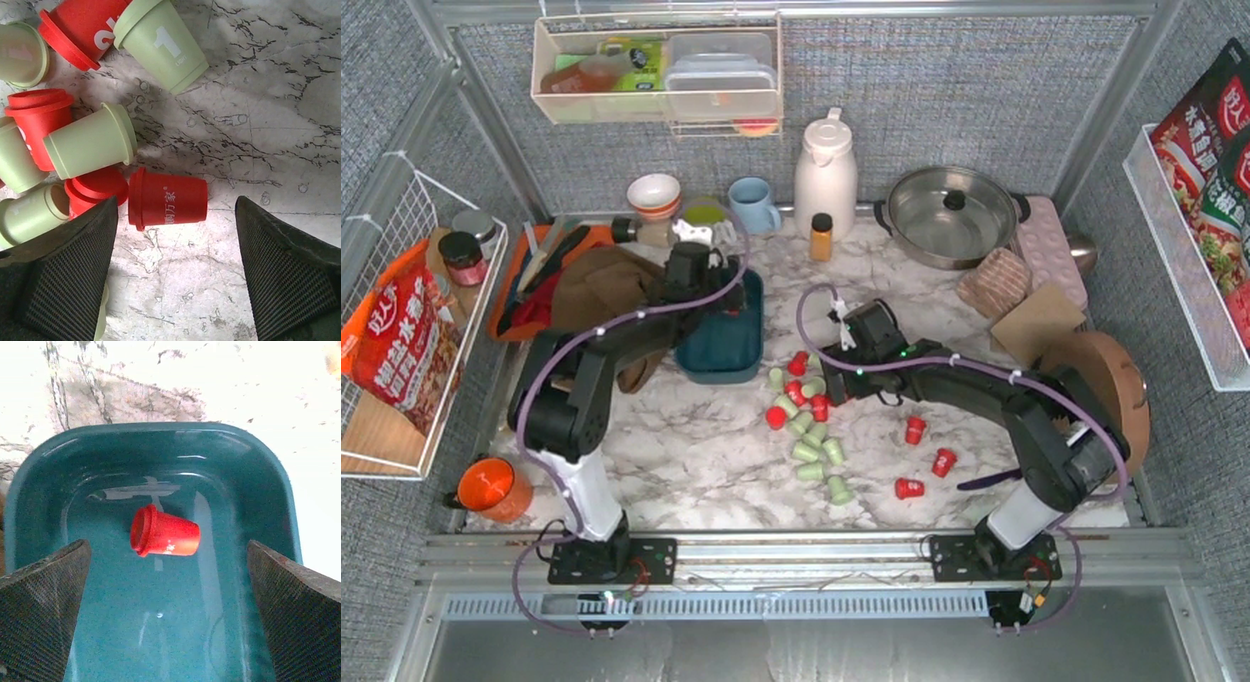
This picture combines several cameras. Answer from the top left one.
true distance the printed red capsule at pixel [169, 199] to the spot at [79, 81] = 9.0 cm.
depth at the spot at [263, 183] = 16.3 cm.
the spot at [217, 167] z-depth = 16.7 cm.
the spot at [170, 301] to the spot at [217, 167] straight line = 10.6 cm.
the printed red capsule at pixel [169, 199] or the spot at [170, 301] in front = The printed red capsule at pixel [169, 199].
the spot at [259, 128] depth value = 15.5 cm.
